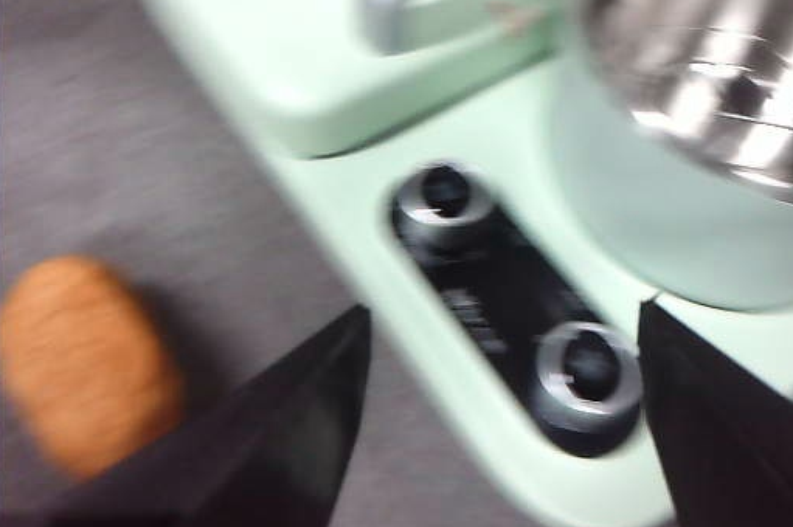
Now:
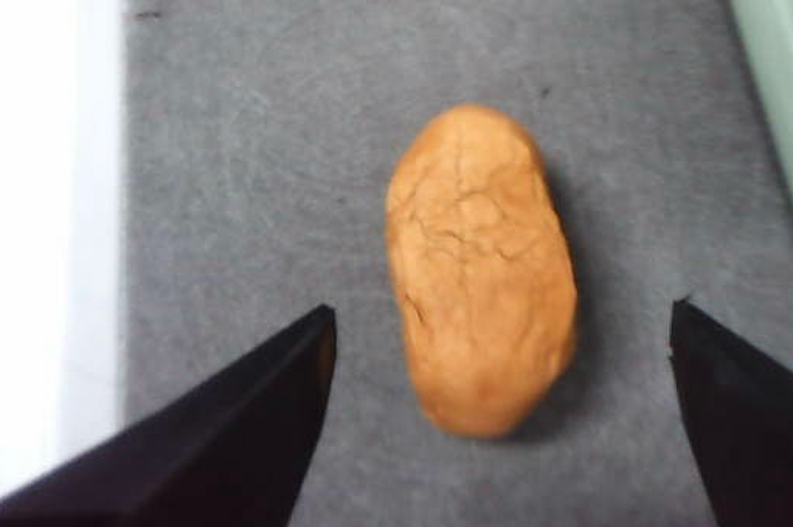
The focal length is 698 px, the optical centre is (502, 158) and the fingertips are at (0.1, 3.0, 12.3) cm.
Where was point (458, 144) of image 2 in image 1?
[38, 287]
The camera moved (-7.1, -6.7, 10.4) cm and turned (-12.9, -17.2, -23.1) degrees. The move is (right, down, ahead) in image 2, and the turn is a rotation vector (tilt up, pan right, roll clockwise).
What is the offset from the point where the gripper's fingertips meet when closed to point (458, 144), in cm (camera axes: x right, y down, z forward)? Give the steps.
Match in image 1: (38, 287)
Lens distortion: small
With the camera's turn undone = (38, 287) rotated by (12.9, 17.2, 23.1) degrees = (308, -5)
Parallax in x = 308 - 458 = -150 px
Pixels from centre = 308 - 502 = -194 px
Depth = (focal length * move right - pixels from centre * move ahead) / parallax = (698 * (-7.1) - (-194) * 10.4) / (-150) = (-4955.8 - (-2017.6)) / (-150) = -2938.2 / (-150) = 19.6 cm
Right of the camera = (x - centre x) * depth / focal length = (458 - 502) * 19.6 / 698 = -1.2 cm
Down from the camera = (y - centre y) * depth / focal length = (144 - 158) * 19.6 / 698 = -0.4 cm
From the fingertips = (right, down, depth) - fingertips = (-1.2, -0.4, 19.6) - (0.1, 3.0, 12.3) = (-1.3, -3.4, 7.3) cm
Between the fingers? no
